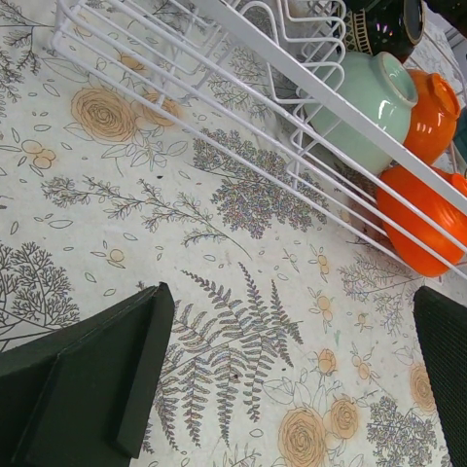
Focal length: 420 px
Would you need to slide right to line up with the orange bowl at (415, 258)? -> yes
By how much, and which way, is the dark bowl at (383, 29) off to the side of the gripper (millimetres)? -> 84 millimetres to the right
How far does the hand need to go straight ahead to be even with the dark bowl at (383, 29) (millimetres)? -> 318 millimetres
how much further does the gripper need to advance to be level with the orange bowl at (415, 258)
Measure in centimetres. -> 14.2 centimetres
